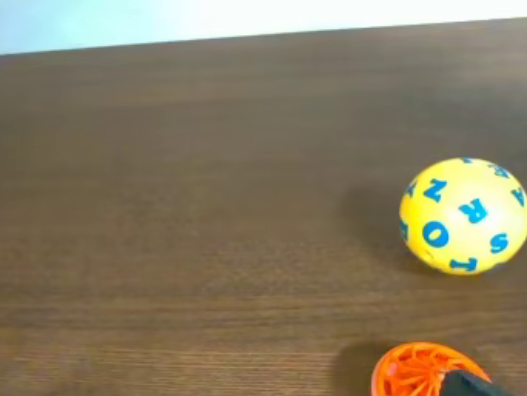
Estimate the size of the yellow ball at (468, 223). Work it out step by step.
Real size: about 6.1 cm
Opposite edges: (438, 163), (489, 266)
Size in pixels = sqrt((489 - 438)^2 + (266 - 163)^2) = 115 px
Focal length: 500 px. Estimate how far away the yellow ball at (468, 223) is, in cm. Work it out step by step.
Distance = focal length * real size / size in pixels = 500 * 6.1 / 115 = 26.5 cm
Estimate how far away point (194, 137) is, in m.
0.433
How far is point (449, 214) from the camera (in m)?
0.257
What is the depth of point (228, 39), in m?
0.586
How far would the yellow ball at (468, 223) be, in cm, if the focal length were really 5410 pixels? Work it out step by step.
Distance = focal length * real size / size in pixels = 5410 * 6.1 / 115 = 287.0 cm
